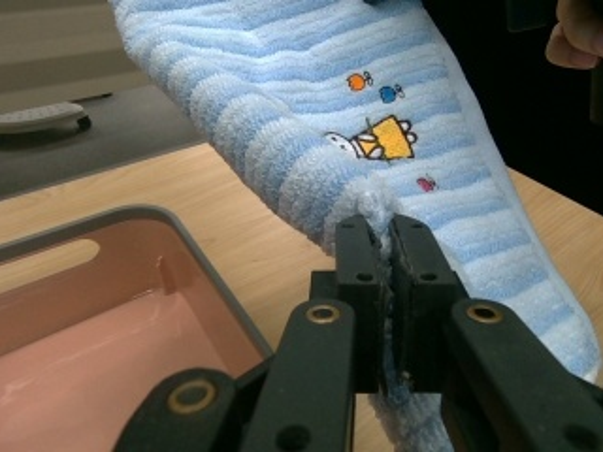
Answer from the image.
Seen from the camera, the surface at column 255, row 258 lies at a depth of 40.2cm.
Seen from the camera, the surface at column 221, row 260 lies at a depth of 40.0cm.
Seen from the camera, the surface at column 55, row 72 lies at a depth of 126.5cm.
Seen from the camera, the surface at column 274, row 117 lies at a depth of 13.7cm.
